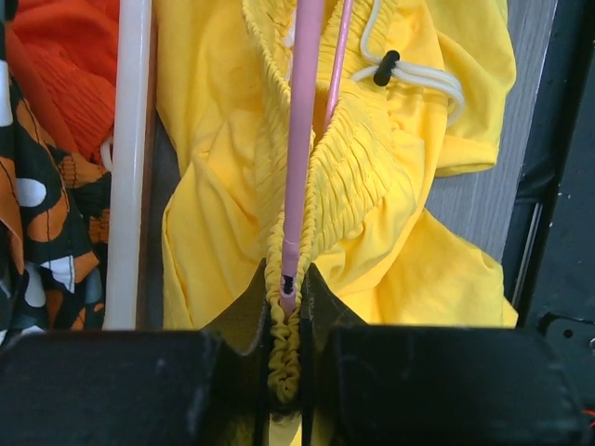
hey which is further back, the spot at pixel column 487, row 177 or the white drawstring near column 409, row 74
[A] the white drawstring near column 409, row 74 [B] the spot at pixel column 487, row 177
[B]
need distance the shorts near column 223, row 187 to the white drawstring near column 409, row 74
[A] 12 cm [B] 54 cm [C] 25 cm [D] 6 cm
[A]
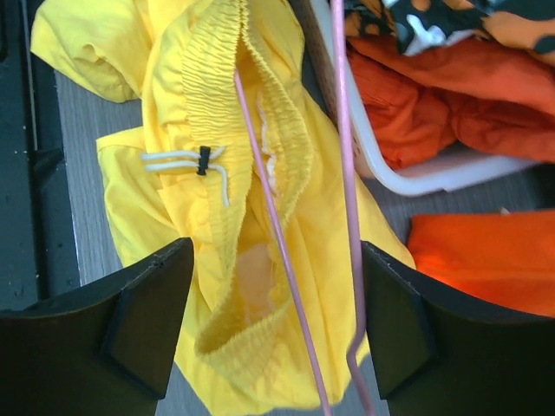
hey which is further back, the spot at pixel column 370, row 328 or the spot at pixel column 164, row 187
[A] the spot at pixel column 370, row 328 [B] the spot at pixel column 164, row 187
[B]
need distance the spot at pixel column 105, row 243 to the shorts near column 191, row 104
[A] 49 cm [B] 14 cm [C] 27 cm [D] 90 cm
[B]
